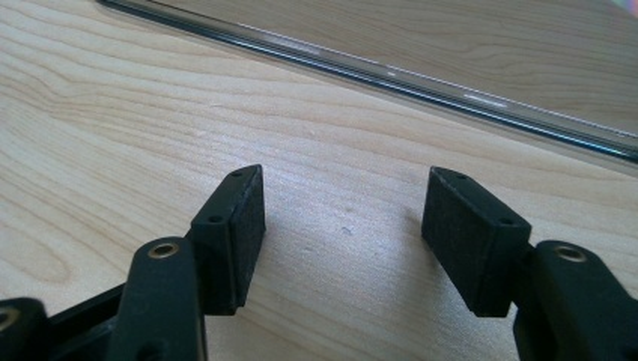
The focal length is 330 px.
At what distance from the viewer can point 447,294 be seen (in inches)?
3.80

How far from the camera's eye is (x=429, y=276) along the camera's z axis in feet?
0.325

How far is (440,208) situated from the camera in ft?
0.276

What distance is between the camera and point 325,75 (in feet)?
0.463

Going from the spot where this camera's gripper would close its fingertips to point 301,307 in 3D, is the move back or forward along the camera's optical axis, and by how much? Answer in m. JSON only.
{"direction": "back", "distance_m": 0.018}

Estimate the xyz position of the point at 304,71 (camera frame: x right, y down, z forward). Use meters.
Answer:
(-0.006, -0.047, 0.142)

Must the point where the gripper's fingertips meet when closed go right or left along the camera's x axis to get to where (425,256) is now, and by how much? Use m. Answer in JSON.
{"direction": "right", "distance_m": 0.025}

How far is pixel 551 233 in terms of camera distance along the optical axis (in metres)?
0.106

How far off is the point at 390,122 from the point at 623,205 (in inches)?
3.30

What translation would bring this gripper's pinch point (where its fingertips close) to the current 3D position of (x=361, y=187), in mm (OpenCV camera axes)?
(6, -4, 2)

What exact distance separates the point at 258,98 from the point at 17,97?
100 millimetres

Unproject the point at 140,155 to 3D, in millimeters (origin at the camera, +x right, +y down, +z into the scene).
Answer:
(-66, -9, 121)

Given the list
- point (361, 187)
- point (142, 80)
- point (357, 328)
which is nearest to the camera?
point (357, 328)

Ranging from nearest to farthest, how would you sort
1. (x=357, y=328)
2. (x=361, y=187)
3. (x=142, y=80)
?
(x=357, y=328) → (x=361, y=187) → (x=142, y=80)

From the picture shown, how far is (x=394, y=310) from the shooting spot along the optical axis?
0.310 ft

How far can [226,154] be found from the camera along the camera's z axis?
0.397 ft

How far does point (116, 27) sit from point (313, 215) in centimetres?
13.8

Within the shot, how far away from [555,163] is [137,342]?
5.41 inches

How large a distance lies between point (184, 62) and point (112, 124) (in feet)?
0.135

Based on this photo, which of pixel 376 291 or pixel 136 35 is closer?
pixel 376 291

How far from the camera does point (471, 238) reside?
0.226ft

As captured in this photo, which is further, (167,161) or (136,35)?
(136,35)

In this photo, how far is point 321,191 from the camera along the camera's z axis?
0.113 metres

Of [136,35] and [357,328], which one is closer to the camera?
[357,328]

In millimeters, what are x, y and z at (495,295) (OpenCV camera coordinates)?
(36, 24, 66)

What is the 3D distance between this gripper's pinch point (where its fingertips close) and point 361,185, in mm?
8

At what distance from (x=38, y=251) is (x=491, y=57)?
7.42 inches
